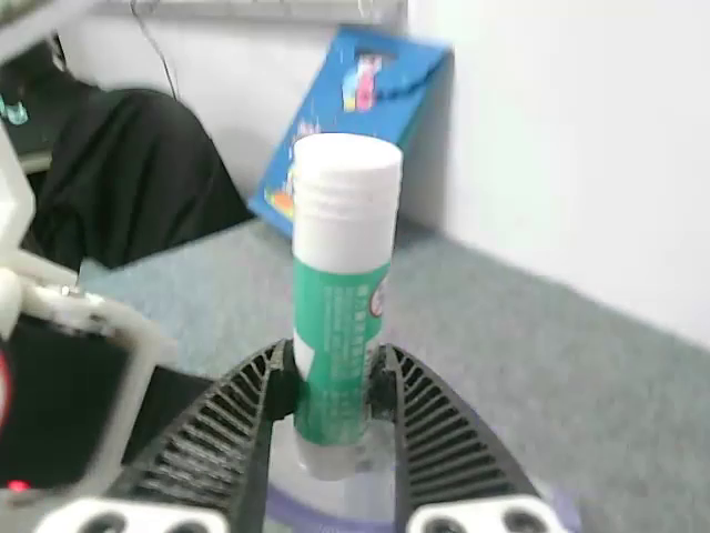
(1) The blue box at pixel (355, 101) or the spot at pixel (692, 448), farther from camera?
Solution: blue box at pixel (355, 101)
(2) What's the distance from my viewpoint to the spot at pixel (327, 374), in cm?
Solution: 12.1
(3) Am I right that the spot at pixel (391, 162) is closer to the camera than the spot at pixel (254, 337), or not? True or false?
Solution: True.
